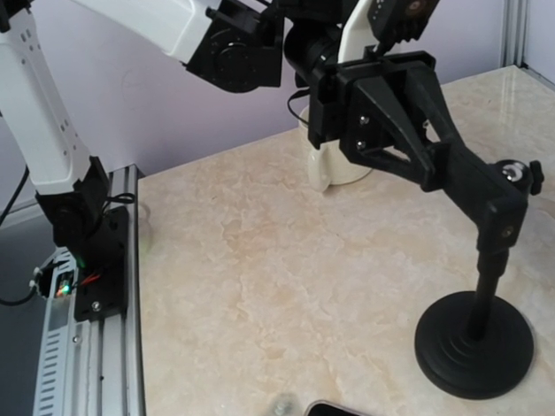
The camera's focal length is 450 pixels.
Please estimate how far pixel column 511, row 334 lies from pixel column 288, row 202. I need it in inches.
roughly 12.9 in

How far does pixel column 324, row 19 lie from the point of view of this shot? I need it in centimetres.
roughly 34.7 cm

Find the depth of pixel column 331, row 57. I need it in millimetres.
roughly 340 mm

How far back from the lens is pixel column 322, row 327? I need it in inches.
roughly 17.9 in

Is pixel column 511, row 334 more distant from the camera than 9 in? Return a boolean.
true

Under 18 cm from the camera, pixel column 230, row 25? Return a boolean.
false

